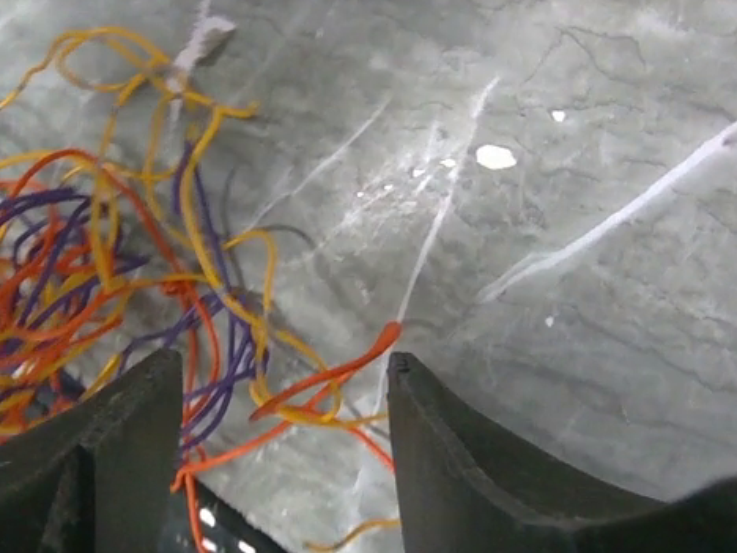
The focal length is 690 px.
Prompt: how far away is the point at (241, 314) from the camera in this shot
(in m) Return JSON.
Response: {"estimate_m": 0.189}

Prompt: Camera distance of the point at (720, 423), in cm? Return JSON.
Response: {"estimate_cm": 14.6}

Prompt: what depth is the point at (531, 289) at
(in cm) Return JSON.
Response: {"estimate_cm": 15.5}

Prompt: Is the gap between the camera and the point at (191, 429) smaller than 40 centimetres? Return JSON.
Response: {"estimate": true}

